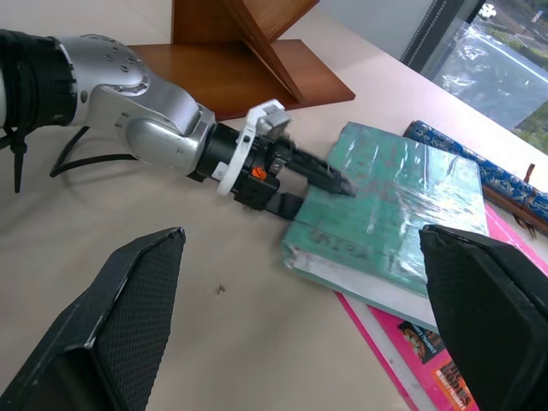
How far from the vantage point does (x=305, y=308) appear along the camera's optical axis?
282 millimetres

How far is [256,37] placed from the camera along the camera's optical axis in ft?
1.19

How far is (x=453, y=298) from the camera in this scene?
81 mm

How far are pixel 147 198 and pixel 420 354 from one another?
0.880 feet

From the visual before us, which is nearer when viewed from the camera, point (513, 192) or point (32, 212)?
point (32, 212)

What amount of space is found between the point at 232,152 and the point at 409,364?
0.719 ft

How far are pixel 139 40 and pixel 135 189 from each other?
0.26 m

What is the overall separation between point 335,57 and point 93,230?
514 millimetres

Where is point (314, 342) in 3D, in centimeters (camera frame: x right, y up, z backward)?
(3.7, -10.9, -26.7)

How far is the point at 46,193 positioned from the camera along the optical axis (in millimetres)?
282

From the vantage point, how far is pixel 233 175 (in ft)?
0.87

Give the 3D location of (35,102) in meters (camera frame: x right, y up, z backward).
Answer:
(-0.140, 0.062, -0.200)

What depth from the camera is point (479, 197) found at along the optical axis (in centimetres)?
34.2

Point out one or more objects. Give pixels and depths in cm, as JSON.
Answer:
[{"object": "book", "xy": [395, 215], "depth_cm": 31.0}]

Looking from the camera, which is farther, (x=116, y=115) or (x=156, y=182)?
(x=156, y=182)

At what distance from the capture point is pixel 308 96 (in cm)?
46.9

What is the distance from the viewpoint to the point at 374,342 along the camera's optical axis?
277 millimetres

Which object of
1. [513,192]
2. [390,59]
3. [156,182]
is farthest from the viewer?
[390,59]
